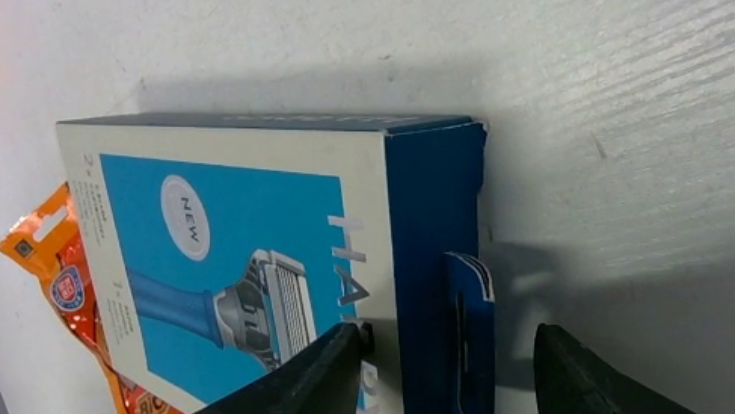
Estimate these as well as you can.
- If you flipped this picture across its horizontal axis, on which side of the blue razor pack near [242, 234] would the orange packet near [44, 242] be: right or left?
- left
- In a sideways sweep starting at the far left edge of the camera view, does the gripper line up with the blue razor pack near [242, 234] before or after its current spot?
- before
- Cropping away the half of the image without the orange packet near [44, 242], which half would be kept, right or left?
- left
